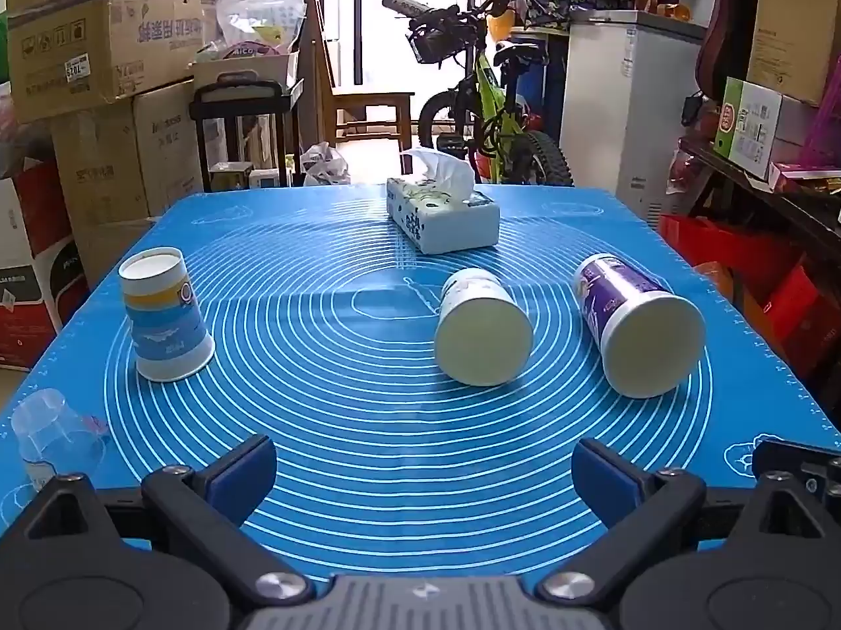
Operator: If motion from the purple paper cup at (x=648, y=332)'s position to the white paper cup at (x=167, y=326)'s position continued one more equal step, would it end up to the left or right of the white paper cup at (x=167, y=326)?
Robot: left
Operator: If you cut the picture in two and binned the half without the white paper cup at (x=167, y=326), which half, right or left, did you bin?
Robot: right
